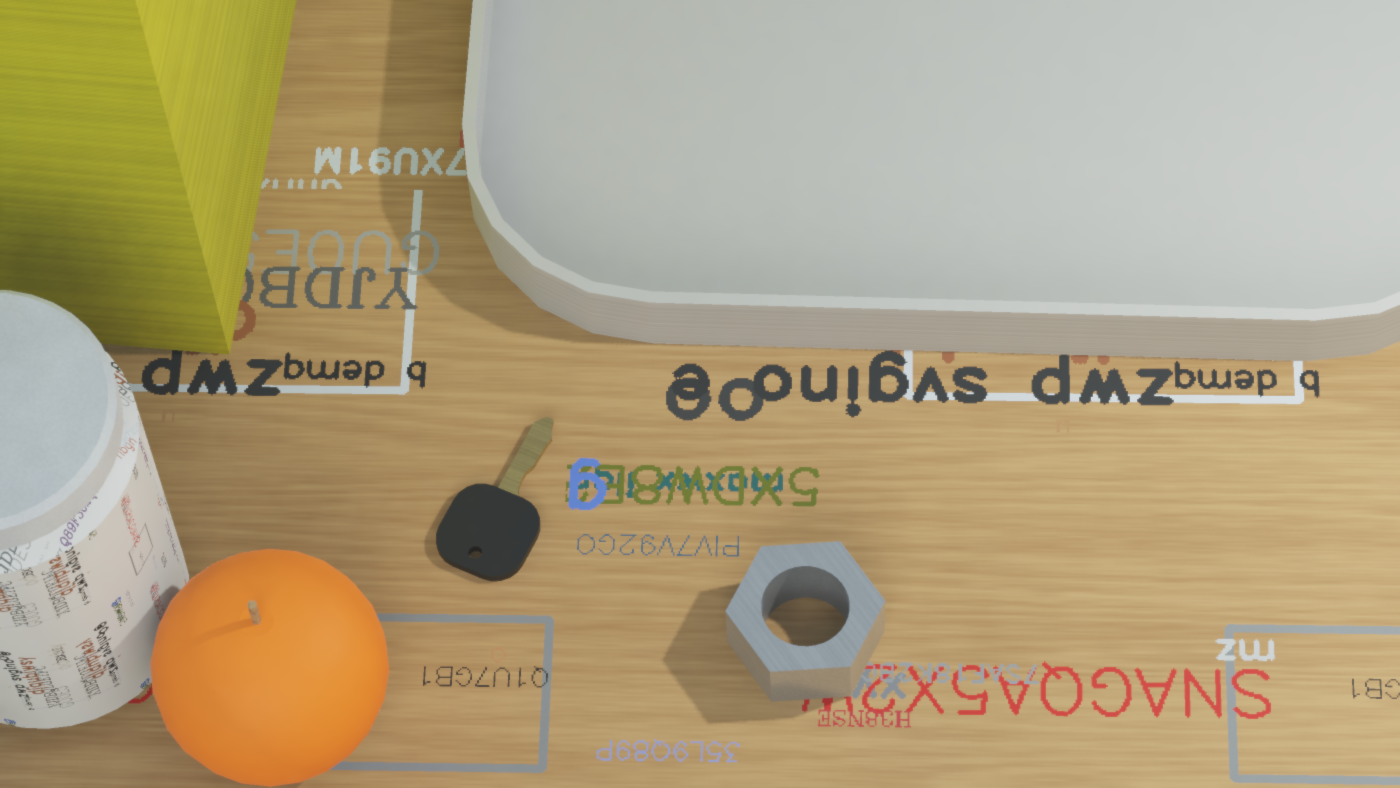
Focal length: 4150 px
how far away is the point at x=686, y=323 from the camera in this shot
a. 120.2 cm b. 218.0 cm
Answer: a
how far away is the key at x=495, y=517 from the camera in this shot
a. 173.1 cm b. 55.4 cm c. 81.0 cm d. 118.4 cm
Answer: d
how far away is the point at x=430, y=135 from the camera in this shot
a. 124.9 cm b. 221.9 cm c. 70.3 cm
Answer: a
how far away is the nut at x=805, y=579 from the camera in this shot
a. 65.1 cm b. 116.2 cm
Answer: b
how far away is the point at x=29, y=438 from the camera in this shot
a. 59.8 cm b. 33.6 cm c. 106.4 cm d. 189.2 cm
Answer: c
